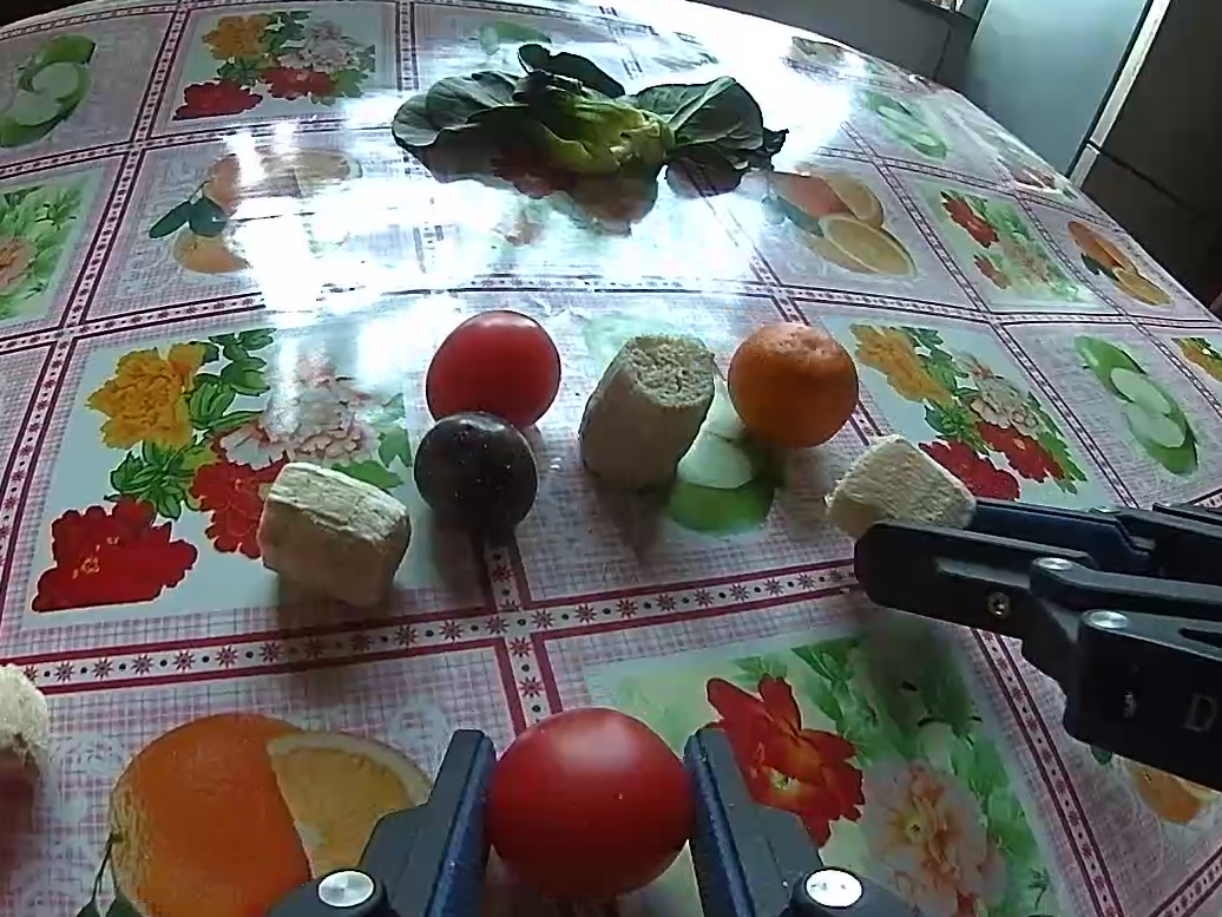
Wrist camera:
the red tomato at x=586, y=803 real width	3.0 cm
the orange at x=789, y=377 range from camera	18.1 cm
